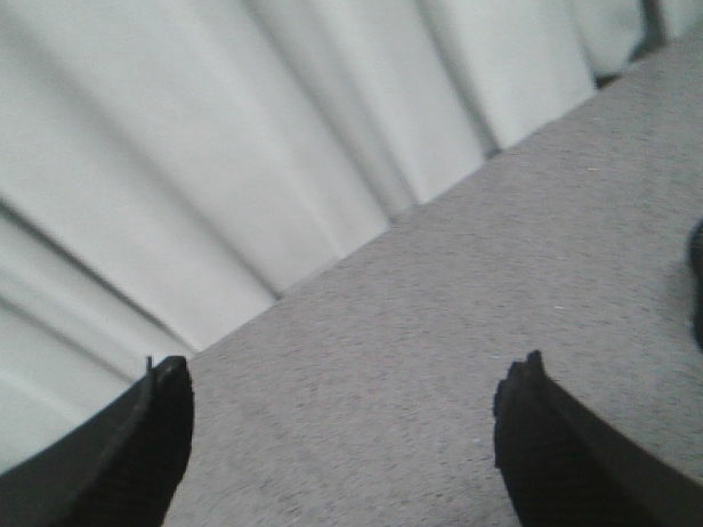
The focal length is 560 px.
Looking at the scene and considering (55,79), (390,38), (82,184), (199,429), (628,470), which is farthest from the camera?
(199,429)

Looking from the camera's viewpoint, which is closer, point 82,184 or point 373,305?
point 82,184

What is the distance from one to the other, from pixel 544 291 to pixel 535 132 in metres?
0.22

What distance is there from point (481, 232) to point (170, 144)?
316 mm

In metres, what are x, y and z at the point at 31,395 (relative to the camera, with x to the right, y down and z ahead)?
(-0.314, 0.129, 0.561)

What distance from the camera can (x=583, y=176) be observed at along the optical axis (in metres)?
0.58

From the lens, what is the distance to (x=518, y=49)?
552 mm

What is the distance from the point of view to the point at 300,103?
1.605ft

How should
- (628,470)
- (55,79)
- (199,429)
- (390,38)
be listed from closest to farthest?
1. (628,470)
2. (55,79)
3. (390,38)
4. (199,429)

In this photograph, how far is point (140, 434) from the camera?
0.09m

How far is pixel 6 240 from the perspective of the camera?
1.488 feet

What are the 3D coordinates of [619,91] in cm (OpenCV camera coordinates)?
(29.9, -19.2, 62.8)

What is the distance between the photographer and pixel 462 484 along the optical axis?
1.438 feet

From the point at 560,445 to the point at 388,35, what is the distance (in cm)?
46.0

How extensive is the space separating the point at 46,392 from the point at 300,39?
421 millimetres

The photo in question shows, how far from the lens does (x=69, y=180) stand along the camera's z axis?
44.4 cm

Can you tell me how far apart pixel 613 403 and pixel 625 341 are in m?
0.05

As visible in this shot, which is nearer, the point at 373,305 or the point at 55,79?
the point at 55,79

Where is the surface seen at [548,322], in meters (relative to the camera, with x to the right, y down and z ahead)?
(0.170, 0.050, 0.492)

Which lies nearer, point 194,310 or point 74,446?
point 74,446

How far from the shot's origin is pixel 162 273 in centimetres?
53.6

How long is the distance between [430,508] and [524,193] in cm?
32.4

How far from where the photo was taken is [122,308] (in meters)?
0.55
